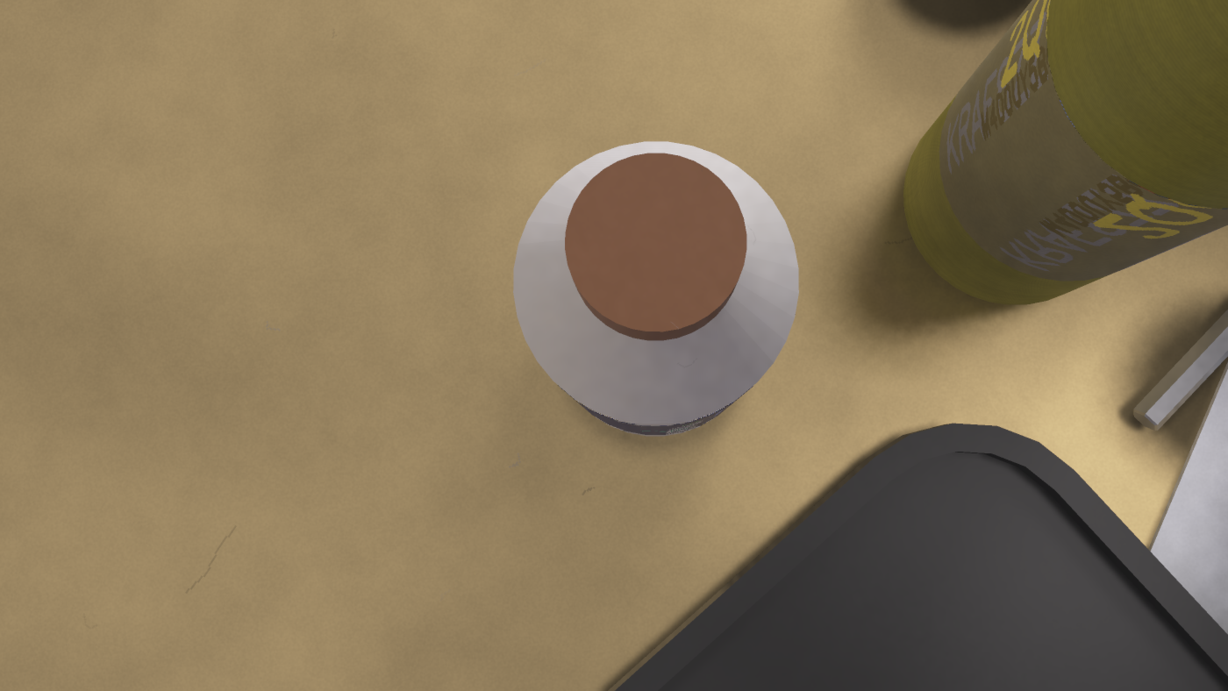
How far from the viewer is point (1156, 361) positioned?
30.5 centimetres

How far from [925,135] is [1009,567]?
0.384ft

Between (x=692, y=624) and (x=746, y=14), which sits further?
(x=746, y=14)

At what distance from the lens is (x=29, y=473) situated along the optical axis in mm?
313

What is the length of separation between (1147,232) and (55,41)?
0.294 meters

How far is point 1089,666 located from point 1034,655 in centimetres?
1.4

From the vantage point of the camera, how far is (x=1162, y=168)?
0.607 feet

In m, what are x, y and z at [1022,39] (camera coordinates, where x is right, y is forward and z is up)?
(0.077, 0.213, 0.058)

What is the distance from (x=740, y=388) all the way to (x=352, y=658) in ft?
0.490

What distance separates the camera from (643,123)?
31.8 centimetres

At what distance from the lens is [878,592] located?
0.296 metres

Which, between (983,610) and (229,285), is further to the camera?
(229,285)

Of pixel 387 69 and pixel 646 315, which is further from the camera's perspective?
pixel 387 69

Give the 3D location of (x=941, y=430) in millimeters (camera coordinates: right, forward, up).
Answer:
(86, 293, -22)

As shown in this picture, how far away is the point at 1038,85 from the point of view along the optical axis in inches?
8.02

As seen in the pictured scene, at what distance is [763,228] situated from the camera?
0.213 m

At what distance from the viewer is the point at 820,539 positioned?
0.292 metres
